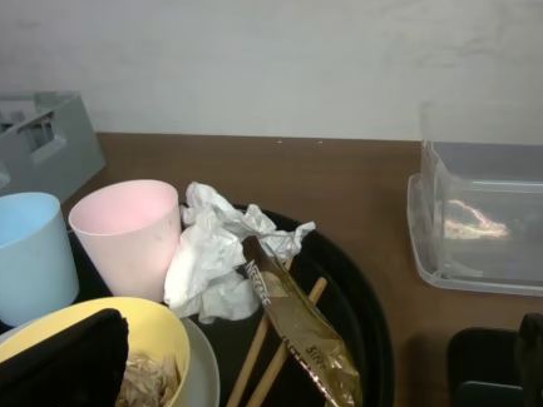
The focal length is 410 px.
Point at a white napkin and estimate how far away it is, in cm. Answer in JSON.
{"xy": [206, 289], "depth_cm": 31.3}
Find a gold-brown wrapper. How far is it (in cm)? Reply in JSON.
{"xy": [312, 340], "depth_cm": 26.6}
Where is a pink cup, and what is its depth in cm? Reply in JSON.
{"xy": [126, 217], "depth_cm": 33.5}
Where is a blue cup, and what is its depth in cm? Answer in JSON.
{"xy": [23, 267], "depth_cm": 28.0}
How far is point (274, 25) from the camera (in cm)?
56.1
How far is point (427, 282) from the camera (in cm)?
35.0
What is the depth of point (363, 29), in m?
0.548
